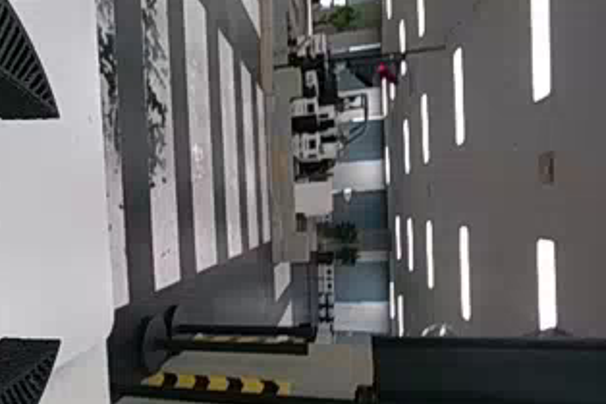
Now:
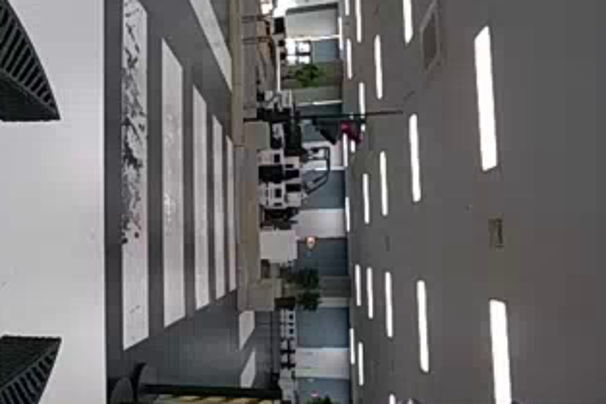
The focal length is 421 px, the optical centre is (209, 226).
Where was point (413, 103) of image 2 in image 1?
[459, 34]
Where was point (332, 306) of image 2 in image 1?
[371, 260]
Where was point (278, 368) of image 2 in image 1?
[316, 321]
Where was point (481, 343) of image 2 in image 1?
[526, 285]
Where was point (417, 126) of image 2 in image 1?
[462, 61]
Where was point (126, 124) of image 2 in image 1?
[148, 67]
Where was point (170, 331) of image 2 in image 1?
[203, 276]
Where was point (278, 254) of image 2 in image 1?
[314, 207]
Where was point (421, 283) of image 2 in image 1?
[464, 228]
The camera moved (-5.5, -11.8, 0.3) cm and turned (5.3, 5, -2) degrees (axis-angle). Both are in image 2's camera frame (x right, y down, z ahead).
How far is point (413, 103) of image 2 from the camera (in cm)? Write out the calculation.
Match in image 1: (459, 34)
Lens distortion: small
Corrected for the turn = (459, 34) rotated by (-5.3, -5, 2) degrees = (409, 94)
Shift in y = 94 - 103 = -9 px, too small to triangulate
Depth by eye ~ 604.3 cm
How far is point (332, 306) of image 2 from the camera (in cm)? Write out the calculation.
Match in image 1: (371, 260)
Lens distortion: small
Corrected for the turn = (371, 260) rotated by (-5.3, -5, 2) degrees = (330, 303)
Shift in y = 303 - 306 = -3 px, too small to triangulate
Depth by eye ~ 1366.6 cm
